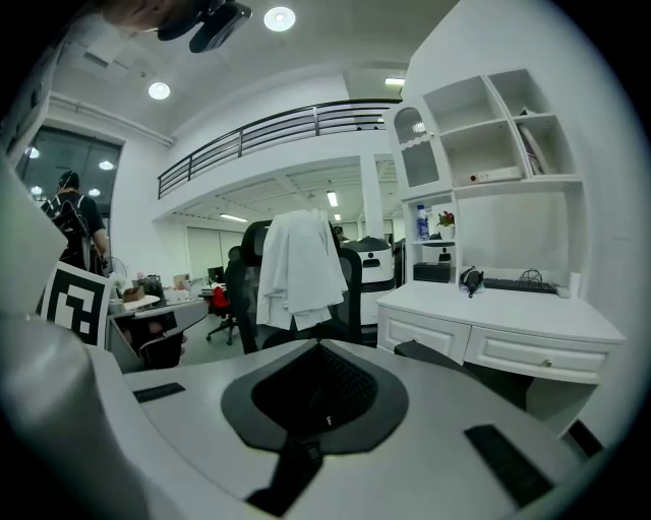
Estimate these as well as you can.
Input: The white coat near (300,269) closer than 0.4 meters to the lens?
Output: Nope.
Input: The surface at (382,168) closer than 6 meters to the lens?
Output: Yep.
Input: The railed mezzanine near (274,133) closer than 4.9 meters to the lens?
Output: Yep.
Input: The surface at (291,327) closer than 0.2 meters to the lens?
Output: Nope.
Input: The surface at (282,128) closer than 4.2 meters to the lens?
Output: Yep.
Input: The surface at (224,156) closer than 5 meters to the lens?
Output: Yep.
